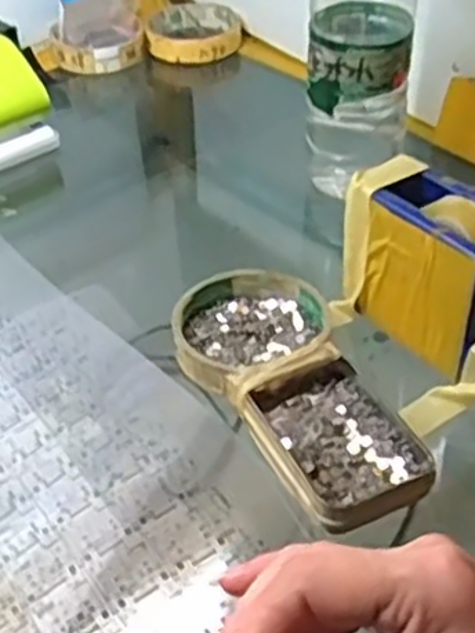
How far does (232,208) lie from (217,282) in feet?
1.589

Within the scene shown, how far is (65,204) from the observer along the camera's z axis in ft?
3.131

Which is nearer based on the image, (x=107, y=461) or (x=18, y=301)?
(x=107, y=461)

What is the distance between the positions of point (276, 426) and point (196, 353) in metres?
0.058

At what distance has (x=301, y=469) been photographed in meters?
0.412

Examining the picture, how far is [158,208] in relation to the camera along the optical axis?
41.55 inches

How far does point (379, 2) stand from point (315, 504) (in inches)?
13.18

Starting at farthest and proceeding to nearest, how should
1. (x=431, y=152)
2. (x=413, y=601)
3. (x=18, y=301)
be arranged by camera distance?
(x=431, y=152)
(x=18, y=301)
(x=413, y=601)

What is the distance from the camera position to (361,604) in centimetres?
25.5

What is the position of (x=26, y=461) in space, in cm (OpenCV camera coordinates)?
(-9.6, 6.6, 40.8)

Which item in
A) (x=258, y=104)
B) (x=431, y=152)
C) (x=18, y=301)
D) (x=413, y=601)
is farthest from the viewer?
(x=258, y=104)

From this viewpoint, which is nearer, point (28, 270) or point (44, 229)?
point (28, 270)

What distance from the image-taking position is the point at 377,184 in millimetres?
469

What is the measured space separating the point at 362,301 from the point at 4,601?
25.8 centimetres

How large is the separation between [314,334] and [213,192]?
53.8cm

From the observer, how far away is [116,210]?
1.003 meters

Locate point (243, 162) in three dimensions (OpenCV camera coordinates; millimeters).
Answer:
(6, -163, 949)

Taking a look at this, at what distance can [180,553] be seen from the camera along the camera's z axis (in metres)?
0.336

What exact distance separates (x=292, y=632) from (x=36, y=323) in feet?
0.980

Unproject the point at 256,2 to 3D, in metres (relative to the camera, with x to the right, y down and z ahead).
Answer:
(0.017, -0.283, 0.812)

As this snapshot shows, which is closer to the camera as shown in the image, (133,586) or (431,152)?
(133,586)

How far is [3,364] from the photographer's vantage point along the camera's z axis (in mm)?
484

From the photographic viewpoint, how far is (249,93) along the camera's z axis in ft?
2.915
